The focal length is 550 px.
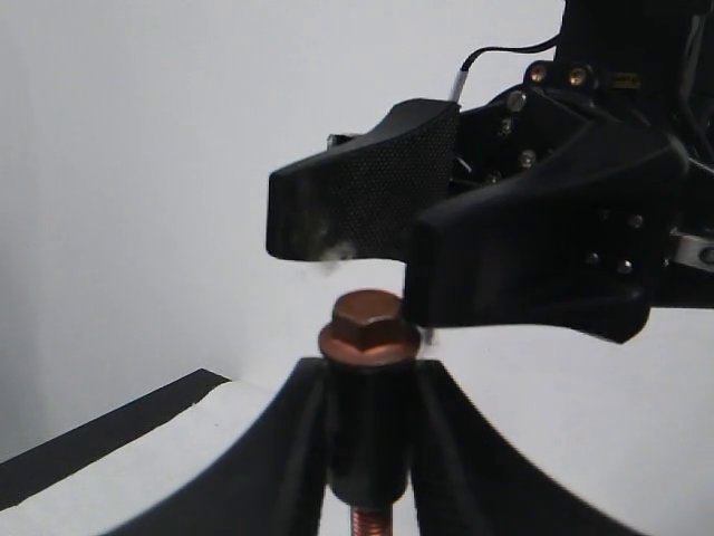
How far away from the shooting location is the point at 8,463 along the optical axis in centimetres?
60.3

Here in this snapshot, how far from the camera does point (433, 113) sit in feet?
0.533

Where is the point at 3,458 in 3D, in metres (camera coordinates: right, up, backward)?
(-0.730, -0.442, -1.144)

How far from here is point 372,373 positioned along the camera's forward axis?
0.100 metres

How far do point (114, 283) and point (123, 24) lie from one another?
1.398ft

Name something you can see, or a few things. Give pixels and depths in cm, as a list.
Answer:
- sleeve [365,430]: 10.4 cm

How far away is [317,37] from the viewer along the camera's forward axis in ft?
2.366

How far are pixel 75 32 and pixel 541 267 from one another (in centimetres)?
99.4

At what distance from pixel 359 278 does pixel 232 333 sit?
25.2cm

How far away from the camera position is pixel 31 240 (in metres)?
1.019

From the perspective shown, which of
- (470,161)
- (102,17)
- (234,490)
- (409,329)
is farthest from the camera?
(102,17)

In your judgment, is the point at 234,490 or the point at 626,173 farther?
the point at 626,173

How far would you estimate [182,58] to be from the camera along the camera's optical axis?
2.723 feet

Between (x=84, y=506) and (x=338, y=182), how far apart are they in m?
0.581

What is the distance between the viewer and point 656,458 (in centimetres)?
64.8

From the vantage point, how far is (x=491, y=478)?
0.073 meters

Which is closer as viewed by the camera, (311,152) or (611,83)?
(611,83)

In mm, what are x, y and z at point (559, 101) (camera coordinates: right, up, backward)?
(59, 42, -161)
